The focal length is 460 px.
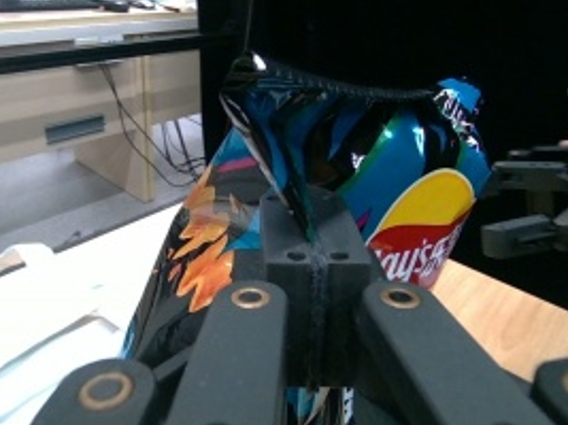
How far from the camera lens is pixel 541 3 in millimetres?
1108

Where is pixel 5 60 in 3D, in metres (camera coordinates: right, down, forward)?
(-0.636, -0.347, 0.996)

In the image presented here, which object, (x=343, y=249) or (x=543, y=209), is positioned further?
(x=543, y=209)

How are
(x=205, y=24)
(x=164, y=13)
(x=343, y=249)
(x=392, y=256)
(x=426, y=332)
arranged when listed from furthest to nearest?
(x=164, y=13) → (x=205, y=24) → (x=392, y=256) → (x=343, y=249) → (x=426, y=332)

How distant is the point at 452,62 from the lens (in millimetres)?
1281

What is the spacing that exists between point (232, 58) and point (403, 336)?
1582 millimetres

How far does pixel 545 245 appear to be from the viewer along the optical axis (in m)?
0.321

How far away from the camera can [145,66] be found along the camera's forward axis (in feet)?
5.489

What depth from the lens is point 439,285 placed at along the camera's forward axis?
1.918 feet

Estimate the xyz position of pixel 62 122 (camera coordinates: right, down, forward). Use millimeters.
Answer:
(-753, -307, 1509)

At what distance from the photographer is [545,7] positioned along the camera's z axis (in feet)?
3.621

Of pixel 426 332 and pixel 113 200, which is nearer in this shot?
pixel 426 332

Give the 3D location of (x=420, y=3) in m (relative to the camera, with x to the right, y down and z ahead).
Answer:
(0.377, -0.585, 1.294)

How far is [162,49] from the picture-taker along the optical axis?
4.420 feet

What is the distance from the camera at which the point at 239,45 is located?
150.4 cm

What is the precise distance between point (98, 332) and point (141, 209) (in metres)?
1.464

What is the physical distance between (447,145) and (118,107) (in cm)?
170.1

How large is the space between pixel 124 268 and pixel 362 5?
4.127ft

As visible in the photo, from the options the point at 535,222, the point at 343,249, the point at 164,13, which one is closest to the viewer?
the point at 343,249

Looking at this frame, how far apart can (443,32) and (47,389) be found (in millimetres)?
1267

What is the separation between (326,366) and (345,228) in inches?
1.05

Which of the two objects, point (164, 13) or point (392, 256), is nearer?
point (392, 256)

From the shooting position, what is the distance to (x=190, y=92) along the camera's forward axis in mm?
1898
